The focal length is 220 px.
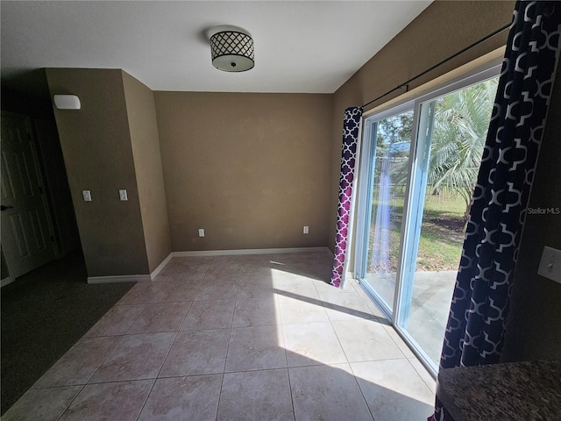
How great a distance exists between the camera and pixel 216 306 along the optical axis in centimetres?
240

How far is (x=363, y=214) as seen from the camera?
9.00 feet

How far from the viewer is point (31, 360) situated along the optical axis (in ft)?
5.72

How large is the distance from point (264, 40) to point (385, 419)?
282 cm

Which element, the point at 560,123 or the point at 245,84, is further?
the point at 245,84

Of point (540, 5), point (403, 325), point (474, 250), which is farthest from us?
point (403, 325)

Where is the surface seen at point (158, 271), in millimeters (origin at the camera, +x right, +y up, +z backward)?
(-1711, -852, -3125)

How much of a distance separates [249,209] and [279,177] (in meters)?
0.70

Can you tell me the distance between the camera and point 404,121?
6.41 ft

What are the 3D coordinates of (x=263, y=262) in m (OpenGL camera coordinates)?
(-0.26, -0.80, -3.42)

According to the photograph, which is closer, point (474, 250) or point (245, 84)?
point (474, 250)

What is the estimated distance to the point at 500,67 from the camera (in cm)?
108

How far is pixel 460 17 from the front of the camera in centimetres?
123

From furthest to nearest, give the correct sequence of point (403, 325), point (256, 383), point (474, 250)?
point (403, 325), point (256, 383), point (474, 250)

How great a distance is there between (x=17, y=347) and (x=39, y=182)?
257 centimetres

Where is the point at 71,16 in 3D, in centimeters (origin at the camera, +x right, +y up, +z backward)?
(-142, 132, -152)

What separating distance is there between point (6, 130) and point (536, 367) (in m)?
5.13

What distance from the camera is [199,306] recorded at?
7.90 ft

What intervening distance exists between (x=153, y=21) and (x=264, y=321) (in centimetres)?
259

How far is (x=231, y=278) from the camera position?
9.77 ft

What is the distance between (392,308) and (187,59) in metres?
3.13

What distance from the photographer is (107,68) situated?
2385 mm
